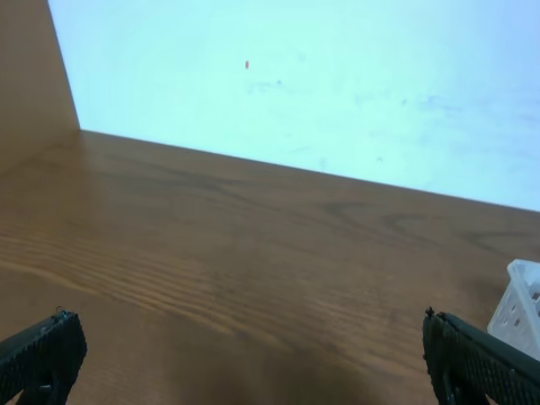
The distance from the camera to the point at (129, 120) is 69.4 centimeters.
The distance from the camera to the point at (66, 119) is 69.7 centimeters.
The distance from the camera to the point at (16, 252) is 44.1 centimeters.
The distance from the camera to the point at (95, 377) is 32.2 centimeters.
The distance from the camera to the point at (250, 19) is 53.8 centimeters.
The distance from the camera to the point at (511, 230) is 54.4 centimeters.
